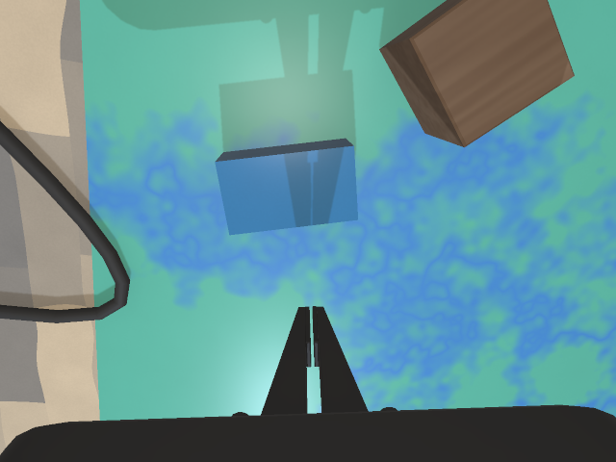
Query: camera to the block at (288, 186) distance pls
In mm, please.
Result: 144 mm
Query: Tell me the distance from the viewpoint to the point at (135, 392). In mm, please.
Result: 204 mm
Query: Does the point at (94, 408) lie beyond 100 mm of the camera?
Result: yep
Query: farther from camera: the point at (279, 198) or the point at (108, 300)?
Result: the point at (108, 300)
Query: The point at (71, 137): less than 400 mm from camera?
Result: yep
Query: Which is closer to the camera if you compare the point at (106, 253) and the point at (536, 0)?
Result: the point at (536, 0)
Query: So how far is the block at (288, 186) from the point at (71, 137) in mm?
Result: 93 mm
